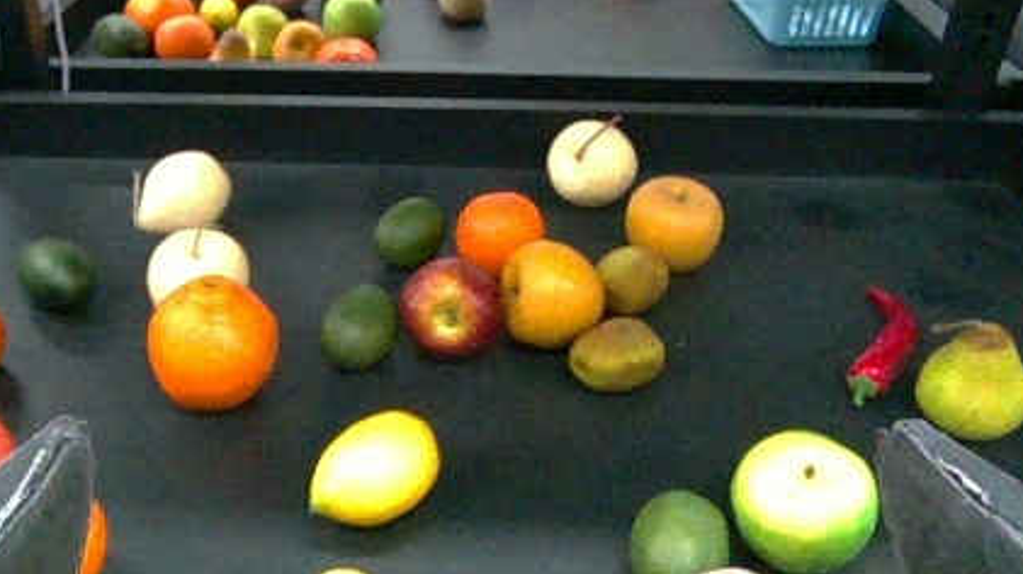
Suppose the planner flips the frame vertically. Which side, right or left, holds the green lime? right
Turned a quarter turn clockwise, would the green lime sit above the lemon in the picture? no
